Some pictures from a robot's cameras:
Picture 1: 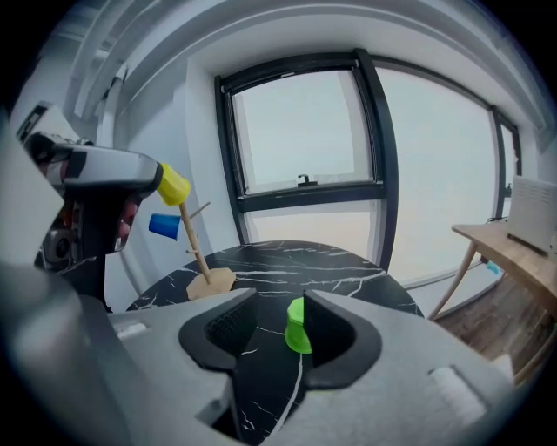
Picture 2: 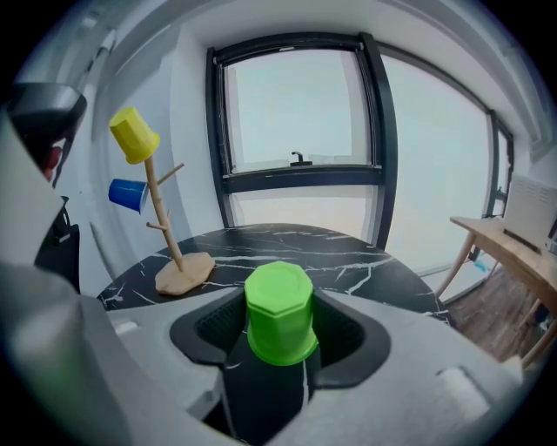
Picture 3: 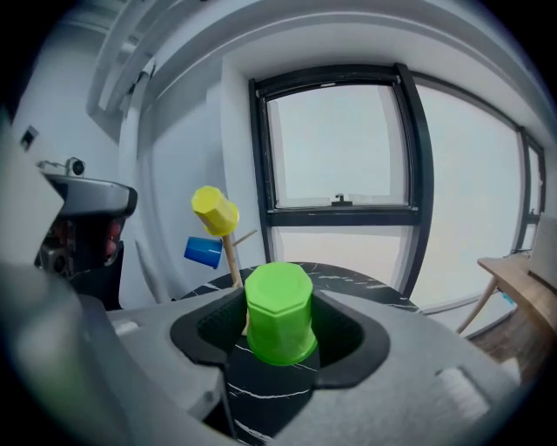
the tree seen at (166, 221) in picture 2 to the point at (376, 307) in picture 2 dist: 34.9cm
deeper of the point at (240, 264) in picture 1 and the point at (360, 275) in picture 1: The point at (240, 264) in picture 1
